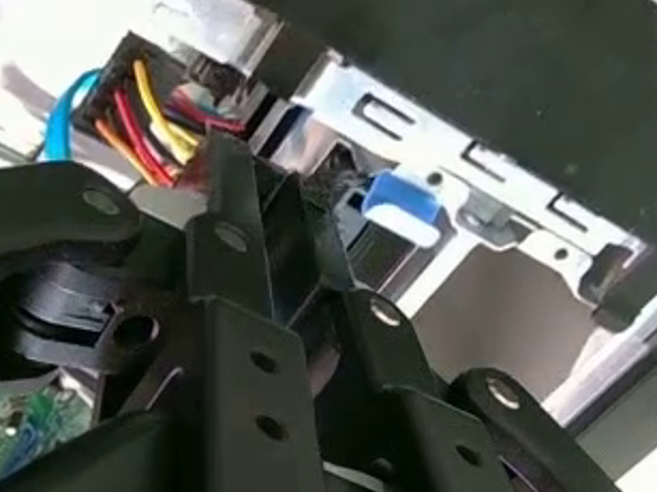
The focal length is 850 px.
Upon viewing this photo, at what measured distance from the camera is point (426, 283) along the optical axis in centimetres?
20.4

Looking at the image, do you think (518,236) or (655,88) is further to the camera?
(518,236)

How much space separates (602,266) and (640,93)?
0.153 feet

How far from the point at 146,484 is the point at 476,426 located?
44mm

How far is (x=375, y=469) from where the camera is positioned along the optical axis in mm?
102

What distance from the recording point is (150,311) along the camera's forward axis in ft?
0.347

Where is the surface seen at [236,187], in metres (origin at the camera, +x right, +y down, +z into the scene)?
(-0.015, -0.009, 0.136)

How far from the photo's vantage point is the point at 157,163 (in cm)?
21.0

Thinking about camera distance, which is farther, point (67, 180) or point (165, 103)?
point (165, 103)

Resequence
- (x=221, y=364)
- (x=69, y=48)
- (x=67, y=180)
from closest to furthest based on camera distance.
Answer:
(x=221, y=364) < (x=67, y=180) < (x=69, y=48)

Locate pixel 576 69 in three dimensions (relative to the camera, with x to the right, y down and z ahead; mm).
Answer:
(43, -31, 158)

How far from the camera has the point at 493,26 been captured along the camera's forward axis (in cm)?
15.2

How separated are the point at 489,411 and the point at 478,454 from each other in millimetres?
19

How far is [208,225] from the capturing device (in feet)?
0.381

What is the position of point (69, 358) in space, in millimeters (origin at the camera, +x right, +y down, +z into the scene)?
(-34, 15, 106)

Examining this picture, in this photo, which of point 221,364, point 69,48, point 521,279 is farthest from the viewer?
point 69,48

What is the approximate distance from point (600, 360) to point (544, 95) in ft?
0.238

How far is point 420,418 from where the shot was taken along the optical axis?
99mm

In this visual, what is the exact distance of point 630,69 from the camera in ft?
0.525

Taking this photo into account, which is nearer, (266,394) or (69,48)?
(266,394)

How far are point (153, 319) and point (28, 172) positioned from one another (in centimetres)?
2.5

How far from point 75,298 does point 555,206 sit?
109 mm

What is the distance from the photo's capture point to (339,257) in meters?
0.140
